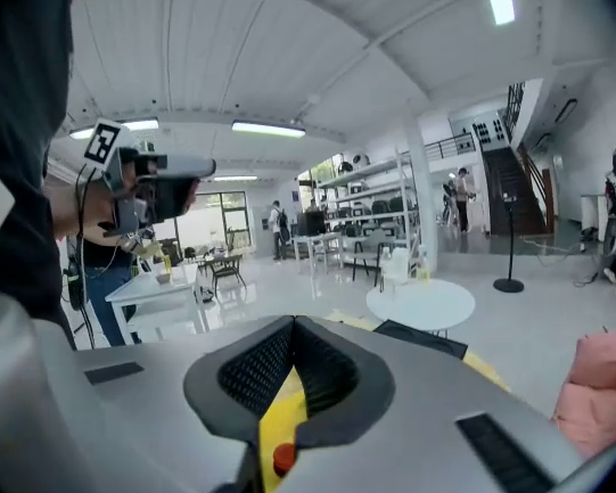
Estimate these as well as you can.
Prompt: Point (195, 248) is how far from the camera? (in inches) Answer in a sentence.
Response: Point (195, 248) sits 199.1 in from the camera.

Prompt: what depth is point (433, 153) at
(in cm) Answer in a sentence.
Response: The estimated depth of point (433, 153) from the camera is 606.6 cm.

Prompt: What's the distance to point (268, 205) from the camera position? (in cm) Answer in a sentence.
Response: The range from the camera to point (268, 205) is 529.5 cm.

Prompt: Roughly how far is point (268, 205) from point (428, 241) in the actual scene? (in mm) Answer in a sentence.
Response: The actual distance between point (268, 205) and point (428, 241) is close to 4401 mm.

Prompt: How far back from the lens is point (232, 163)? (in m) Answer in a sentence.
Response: The camera is separated from point (232, 163) by 4.173 m.

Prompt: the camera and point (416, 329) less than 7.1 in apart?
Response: nope

